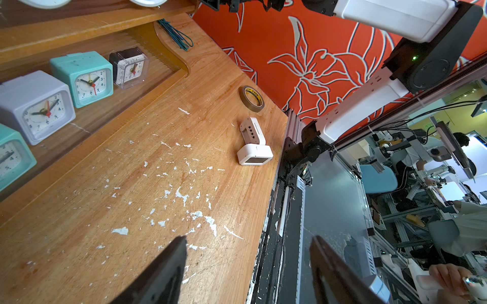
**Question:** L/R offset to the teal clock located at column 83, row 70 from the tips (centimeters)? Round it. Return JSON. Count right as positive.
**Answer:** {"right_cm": -22}

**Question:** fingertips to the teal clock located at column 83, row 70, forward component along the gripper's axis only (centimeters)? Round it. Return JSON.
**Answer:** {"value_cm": 19}

